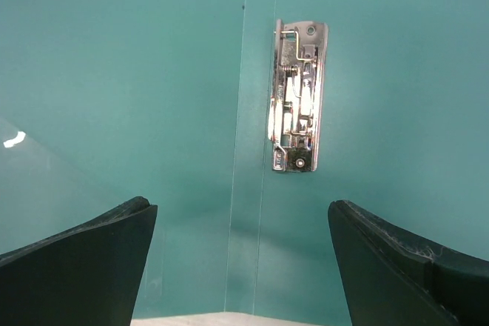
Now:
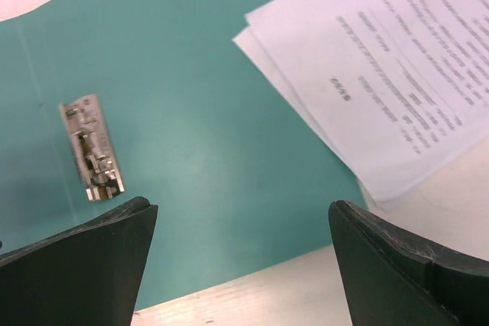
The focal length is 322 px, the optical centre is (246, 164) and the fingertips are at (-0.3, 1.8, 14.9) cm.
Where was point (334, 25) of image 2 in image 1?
out of view
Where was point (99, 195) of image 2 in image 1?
[285, 165]
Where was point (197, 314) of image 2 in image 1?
out of view
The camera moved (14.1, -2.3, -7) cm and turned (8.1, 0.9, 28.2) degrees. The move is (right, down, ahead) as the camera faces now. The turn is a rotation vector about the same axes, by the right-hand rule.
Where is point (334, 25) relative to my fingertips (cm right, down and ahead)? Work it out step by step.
Match in image 1: out of view, so can't triangulate
Estimated depth ≈ 29.2 cm
Right of the camera = (x - centre x) · depth / focal length = (334 - 246) · 29.2 / 322 = 8.0 cm
Down from the camera = (y - centre y) · depth / focal length = (25 - 164) · 29.2 / 322 = -12.6 cm
From the fingertips = (right, down, depth) - fingertips = (8.0, -12.6, 29.2) - (-0.3, 1.8, 14.9) = (8.3, -14.4, 14.3) cm
Between the fingers? no
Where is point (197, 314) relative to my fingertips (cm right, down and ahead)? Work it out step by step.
Match in image 1: out of view, so can't triangulate
Estimated depth ≈ 28.2 cm
Right of the camera = (x - centre x) · depth / focal length = (197 - 246) · 28.2 / 322 = -4.3 cm
Down from the camera = (y - centre y) · depth / focal length = (314 - 164) · 28.2 / 322 = 13.1 cm
From the fingertips = (right, down, depth) - fingertips = (-4.3, 13.1, 28.2) - (-0.3, 1.8, 14.9) = (-4.0, 11.3, 13.3) cm
Between the fingers? no
